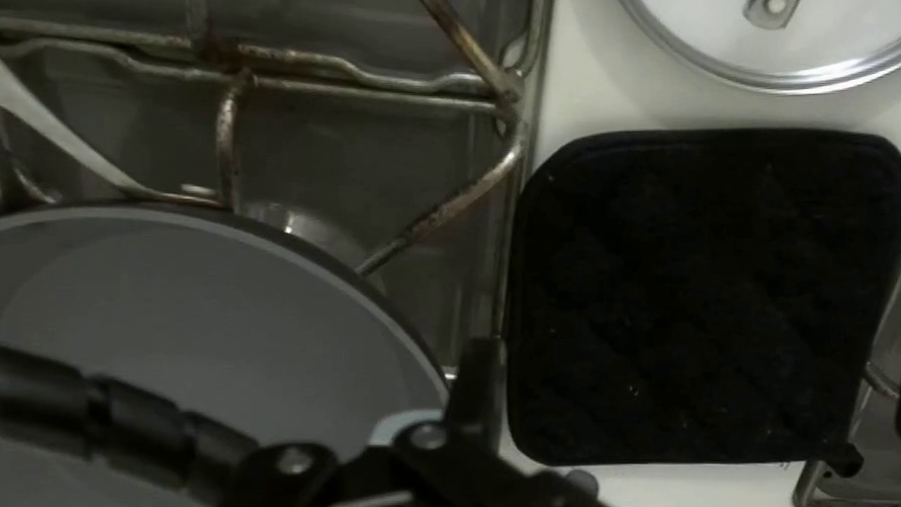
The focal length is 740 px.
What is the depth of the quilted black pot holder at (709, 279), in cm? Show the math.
Actual size ≈ 16.9 cm
Edge pixels: (509, 297), (885, 297)
Size in the image = 885 − 509 = 376 px
Distance from the camera = focal length × actual size / size in the image = 740 × 16.9 / 376 = 33.3 cm
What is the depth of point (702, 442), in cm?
36.8
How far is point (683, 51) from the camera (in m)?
0.280
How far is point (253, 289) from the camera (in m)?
0.251
